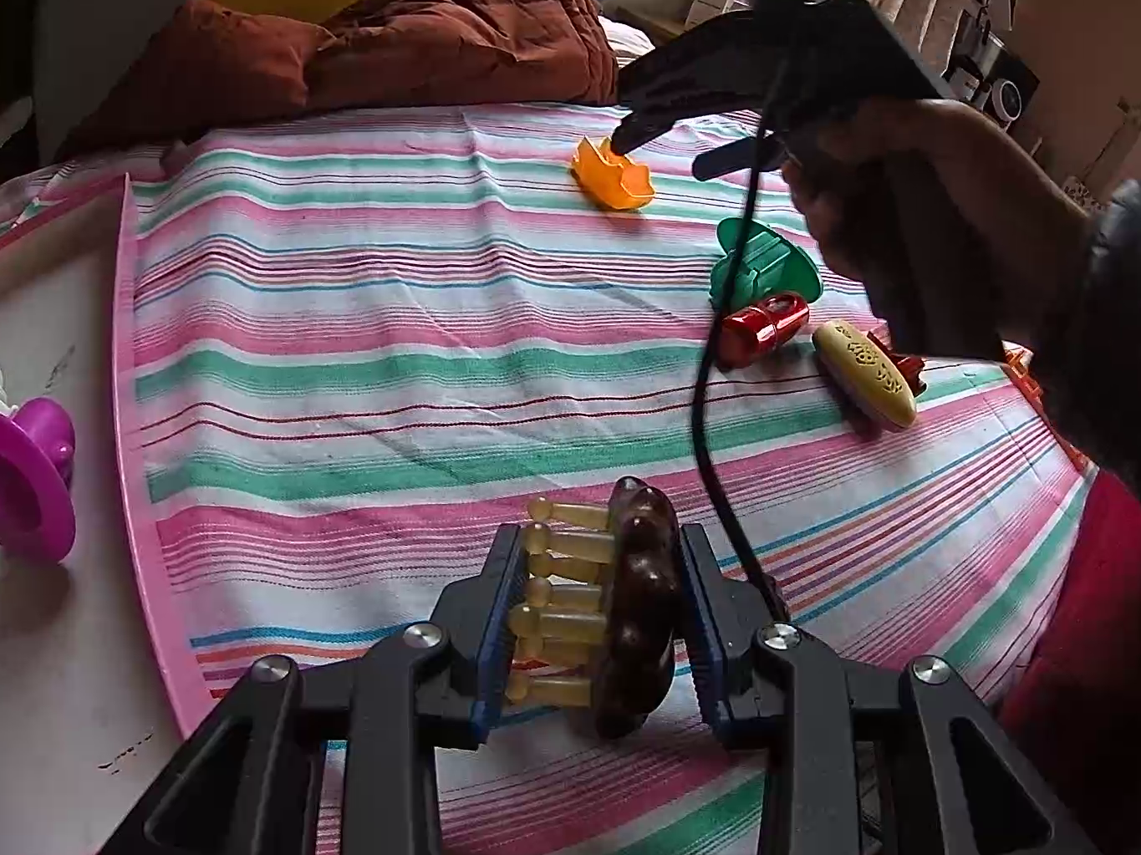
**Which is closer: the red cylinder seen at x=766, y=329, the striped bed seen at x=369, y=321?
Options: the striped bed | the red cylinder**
the striped bed

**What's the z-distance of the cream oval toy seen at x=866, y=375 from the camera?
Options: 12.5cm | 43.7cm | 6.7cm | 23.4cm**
23.4cm

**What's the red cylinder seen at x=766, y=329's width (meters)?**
0.024m

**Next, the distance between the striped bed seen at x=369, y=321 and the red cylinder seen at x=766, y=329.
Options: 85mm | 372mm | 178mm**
178mm

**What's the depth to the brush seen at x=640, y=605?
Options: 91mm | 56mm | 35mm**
91mm

